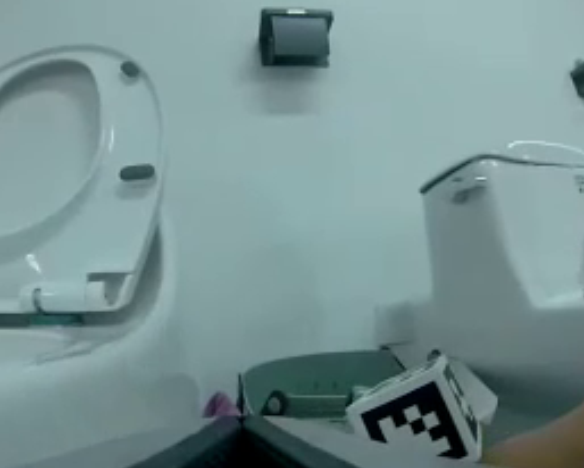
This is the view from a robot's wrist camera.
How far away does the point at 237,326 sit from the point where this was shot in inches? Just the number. 27.5
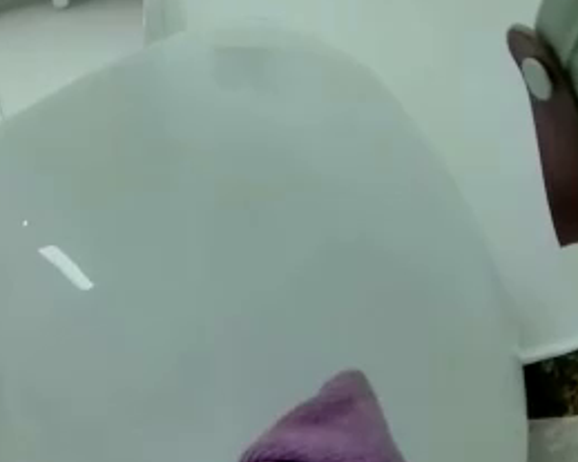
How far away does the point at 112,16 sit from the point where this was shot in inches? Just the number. 67.4
